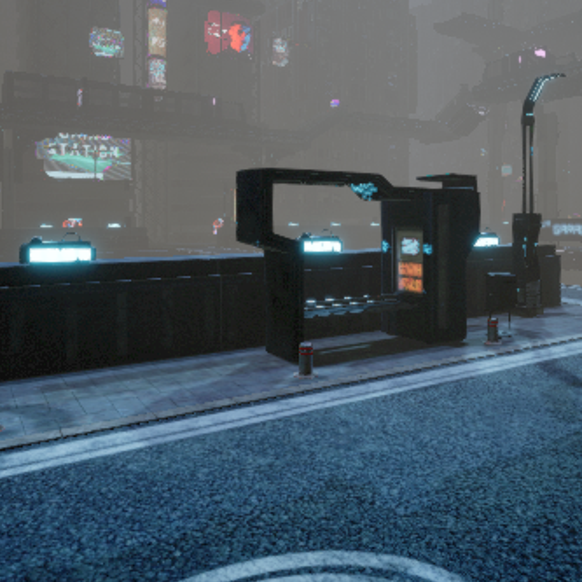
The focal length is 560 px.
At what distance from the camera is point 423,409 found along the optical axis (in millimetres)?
8639

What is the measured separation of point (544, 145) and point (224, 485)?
67.1 meters

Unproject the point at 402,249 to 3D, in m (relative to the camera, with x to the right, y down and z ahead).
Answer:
(2.70, -1.08, 13.38)

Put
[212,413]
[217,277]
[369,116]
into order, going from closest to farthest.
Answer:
[212,413] < [217,277] < [369,116]

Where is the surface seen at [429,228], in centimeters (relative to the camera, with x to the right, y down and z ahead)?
(310, -147, 1237)

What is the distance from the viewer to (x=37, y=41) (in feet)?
177

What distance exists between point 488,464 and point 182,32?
7054 centimetres

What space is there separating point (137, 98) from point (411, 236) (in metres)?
50.4

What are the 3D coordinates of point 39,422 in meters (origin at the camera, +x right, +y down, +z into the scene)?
(-3.53, 1.78, 8.28)

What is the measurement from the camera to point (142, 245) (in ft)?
176

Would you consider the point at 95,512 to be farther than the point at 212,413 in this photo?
No

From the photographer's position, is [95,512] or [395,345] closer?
[95,512]

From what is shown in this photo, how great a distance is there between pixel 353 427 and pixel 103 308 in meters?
5.59

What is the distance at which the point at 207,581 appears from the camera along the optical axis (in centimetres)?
478

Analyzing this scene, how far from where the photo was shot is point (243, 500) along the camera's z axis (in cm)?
603

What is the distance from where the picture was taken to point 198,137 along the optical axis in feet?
181

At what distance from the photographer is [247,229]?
11.0 meters

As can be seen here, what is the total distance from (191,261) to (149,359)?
2.13m

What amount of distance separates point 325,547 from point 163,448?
2.87 metres

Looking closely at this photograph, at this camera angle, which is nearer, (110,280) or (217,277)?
(110,280)

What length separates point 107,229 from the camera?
5203 cm

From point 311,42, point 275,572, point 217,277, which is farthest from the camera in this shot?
point 311,42

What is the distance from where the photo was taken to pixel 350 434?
25.4 ft
